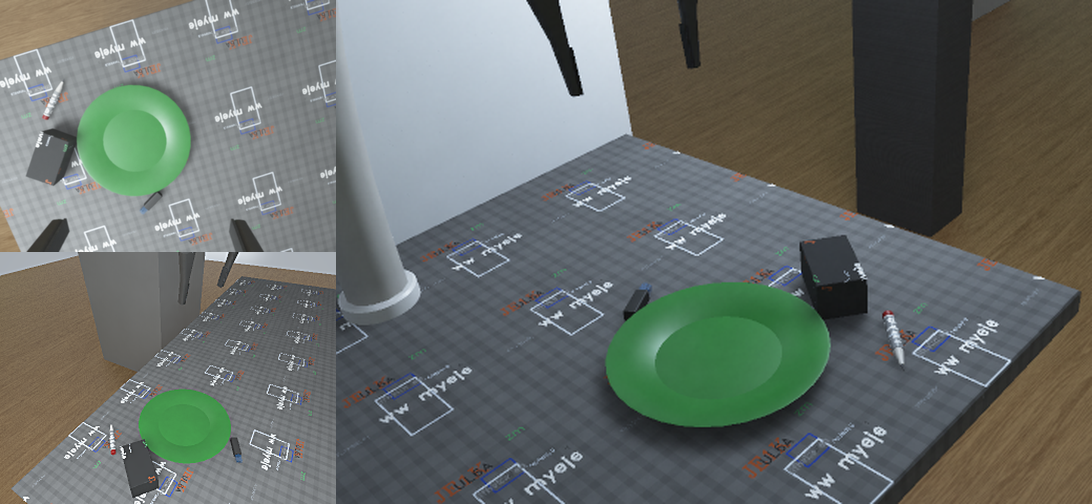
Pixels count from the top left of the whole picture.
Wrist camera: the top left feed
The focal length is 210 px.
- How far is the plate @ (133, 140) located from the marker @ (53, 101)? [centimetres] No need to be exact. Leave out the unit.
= 17
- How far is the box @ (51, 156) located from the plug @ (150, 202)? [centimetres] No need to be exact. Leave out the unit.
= 21
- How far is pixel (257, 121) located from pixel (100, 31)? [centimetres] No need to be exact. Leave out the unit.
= 36
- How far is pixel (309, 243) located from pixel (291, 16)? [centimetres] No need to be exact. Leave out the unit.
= 50
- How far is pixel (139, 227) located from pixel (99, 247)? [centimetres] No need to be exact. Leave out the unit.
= 10
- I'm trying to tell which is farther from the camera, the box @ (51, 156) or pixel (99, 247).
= pixel (99, 247)
